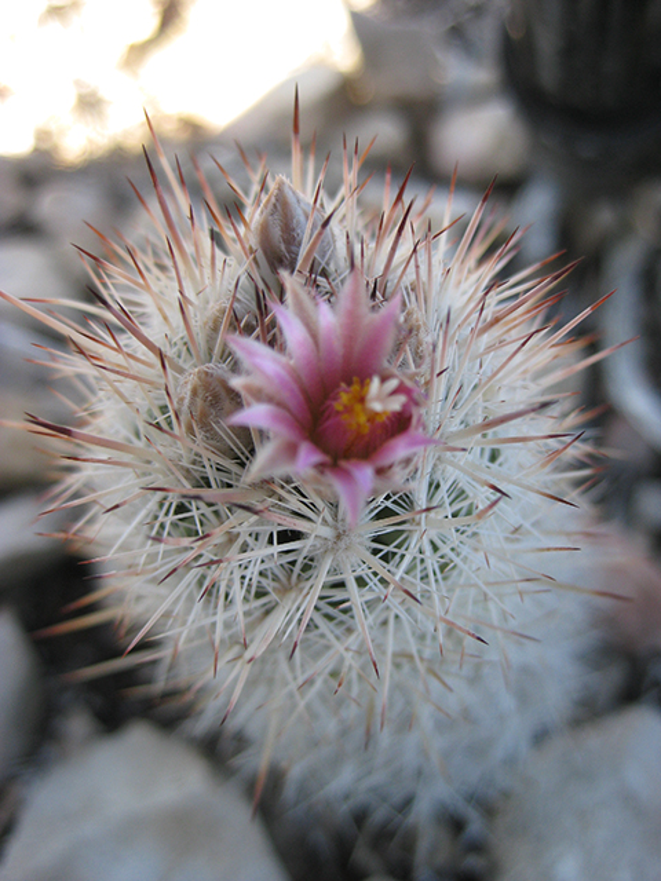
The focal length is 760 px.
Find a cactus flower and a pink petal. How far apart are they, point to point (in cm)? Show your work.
Cactus flower: at (331, 395), depth ≈ 7.3 cm
Pink petal: at (302, 351), depth ≈ 7.0 cm
Offset across the image ≈ 0.5 cm
Depth offset = 7.3 − 7.0 = 0.3 cm
Straight-line distance = √(offset across the image² + depth offset²) = √(0.5² + 0.3²) = 0.6 cm
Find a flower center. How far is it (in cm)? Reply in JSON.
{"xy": [368, 404], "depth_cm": 6.7}
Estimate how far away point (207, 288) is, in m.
0.095
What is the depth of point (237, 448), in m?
0.086
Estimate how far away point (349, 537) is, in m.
0.084
